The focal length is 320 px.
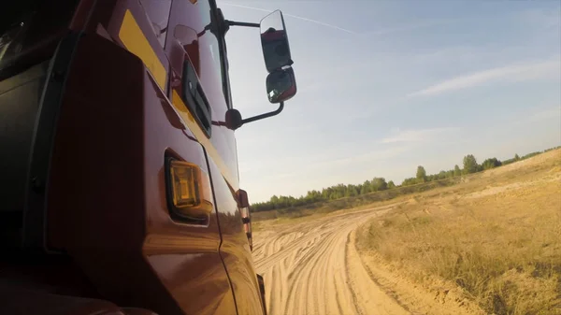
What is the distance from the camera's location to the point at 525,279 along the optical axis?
4.47 metres

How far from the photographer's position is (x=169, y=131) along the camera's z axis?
78 cm

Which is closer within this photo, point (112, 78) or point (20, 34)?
point (112, 78)

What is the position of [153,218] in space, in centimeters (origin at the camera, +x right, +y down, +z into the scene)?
(-24, 12, 63)

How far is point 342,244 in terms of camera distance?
1070 centimetres

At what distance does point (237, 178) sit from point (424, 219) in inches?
443

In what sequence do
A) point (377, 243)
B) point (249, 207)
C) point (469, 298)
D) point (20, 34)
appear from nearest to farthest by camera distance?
point (20, 34)
point (249, 207)
point (469, 298)
point (377, 243)

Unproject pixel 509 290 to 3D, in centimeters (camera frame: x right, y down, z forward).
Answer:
(304, 177, 432)

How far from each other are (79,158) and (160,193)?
161 mm

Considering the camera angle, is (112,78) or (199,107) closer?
(112,78)

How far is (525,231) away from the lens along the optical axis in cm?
702

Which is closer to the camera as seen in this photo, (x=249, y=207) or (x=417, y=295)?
(x=249, y=207)

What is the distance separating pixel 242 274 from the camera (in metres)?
1.34

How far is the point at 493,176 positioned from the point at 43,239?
42.3 m

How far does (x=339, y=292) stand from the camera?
571cm

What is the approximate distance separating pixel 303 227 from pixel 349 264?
10621mm

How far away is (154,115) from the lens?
0.71 m

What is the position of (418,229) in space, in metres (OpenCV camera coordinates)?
(4.05, 2.11, 9.53)

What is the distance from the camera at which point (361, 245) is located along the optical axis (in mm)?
9594

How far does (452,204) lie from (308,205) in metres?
18.3

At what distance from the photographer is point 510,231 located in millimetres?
7277

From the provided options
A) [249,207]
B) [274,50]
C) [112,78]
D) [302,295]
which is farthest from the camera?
[302,295]

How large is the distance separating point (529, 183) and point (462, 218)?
12661mm
